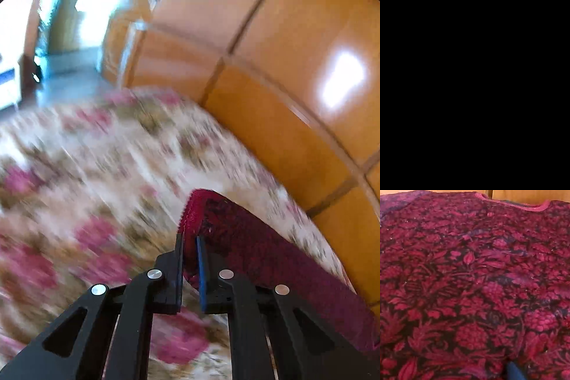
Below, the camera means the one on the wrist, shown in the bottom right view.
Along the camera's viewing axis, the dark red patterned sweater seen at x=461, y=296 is 0.141 metres out.
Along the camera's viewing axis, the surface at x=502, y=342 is 0.116 metres out.
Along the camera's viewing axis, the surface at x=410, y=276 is 0.152 metres out.
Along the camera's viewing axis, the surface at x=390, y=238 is 0.205 metres out.
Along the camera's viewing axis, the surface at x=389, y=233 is 0.215 metres out.
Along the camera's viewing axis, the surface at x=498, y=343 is 0.115 metres out.
